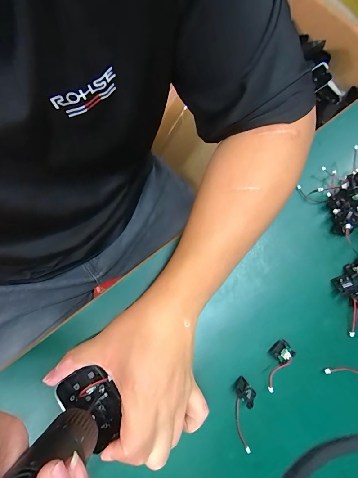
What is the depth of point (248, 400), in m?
0.285
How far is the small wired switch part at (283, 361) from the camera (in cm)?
30.9
